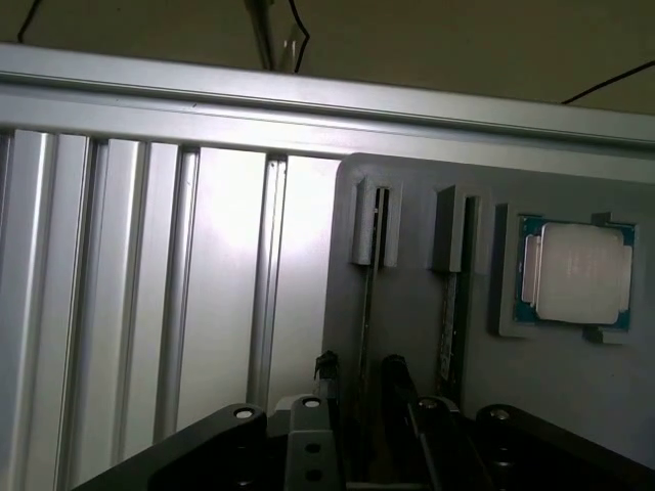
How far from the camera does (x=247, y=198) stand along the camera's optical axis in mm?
182

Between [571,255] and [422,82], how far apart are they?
0.984 m

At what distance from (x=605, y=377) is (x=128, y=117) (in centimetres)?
24.6

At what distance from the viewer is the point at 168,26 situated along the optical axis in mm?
1003

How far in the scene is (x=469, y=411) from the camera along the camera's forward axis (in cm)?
17.8

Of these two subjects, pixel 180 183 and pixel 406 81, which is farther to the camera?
pixel 406 81

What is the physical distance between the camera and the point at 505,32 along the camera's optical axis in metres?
1.058

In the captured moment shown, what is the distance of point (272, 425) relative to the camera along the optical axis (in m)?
0.106

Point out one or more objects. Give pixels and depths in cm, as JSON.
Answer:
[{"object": "slats", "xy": [154, 285], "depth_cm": 17.8}]

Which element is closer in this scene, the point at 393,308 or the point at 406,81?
the point at 393,308

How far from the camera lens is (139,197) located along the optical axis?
179 mm

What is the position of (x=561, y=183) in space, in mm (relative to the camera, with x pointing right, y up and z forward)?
(108, 30, 183)

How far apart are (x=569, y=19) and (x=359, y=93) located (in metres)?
1.224

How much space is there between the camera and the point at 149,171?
17.9cm

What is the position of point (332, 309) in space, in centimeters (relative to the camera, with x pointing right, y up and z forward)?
(0.2, -2.6, 17.9)

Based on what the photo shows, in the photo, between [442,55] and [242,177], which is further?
[442,55]

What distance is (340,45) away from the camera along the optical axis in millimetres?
1025

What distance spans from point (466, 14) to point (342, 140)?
3.610ft
